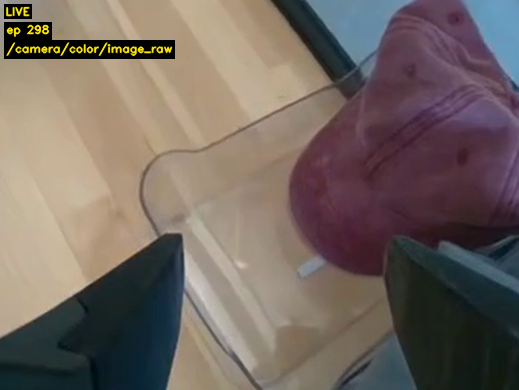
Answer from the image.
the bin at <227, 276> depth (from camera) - 39.2 centimeters
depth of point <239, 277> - 39.4 centimeters
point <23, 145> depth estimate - 39.3 centimeters
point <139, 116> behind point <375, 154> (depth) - 7.7 centimeters
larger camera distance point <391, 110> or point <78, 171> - point <78, 171>
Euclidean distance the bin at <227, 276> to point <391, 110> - 17.6 centimeters
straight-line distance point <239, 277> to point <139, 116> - 16.5 centimeters
